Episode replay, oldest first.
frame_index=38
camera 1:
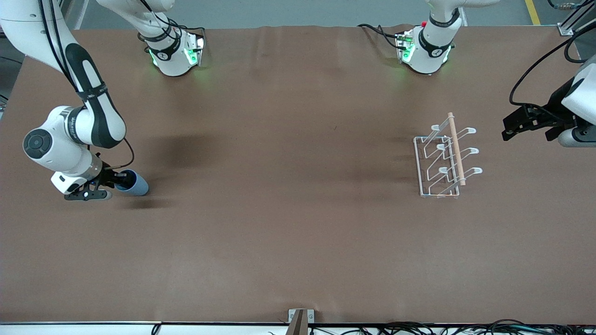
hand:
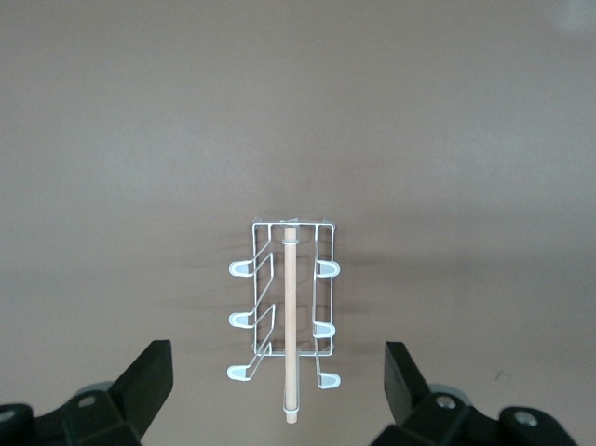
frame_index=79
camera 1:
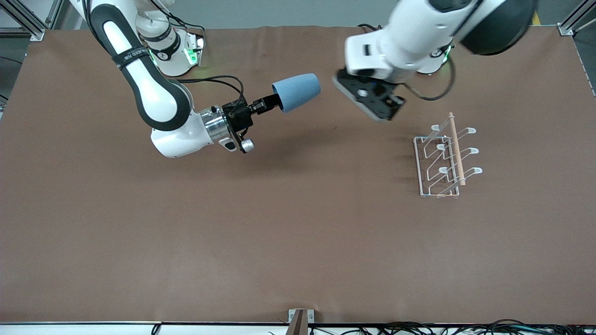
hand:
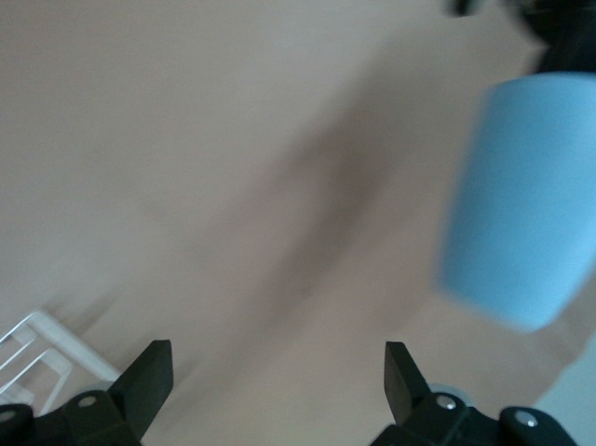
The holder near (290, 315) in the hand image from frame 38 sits 0.436 m from the camera.
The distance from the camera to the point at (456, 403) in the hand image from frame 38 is 0.102 m.
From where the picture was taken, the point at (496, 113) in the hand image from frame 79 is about 0.258 m away.
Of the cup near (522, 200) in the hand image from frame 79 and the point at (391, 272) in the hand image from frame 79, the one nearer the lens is the cup near (522, 200) in the hand image from frame 79.
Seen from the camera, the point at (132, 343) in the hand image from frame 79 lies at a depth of 0.545 m.
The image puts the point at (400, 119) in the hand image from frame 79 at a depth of 0.581 m.
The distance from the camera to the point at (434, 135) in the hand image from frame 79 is 0.597 m.
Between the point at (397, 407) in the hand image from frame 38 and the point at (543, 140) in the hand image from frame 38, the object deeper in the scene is the point at (543, 140) in the hand image from frame 38.
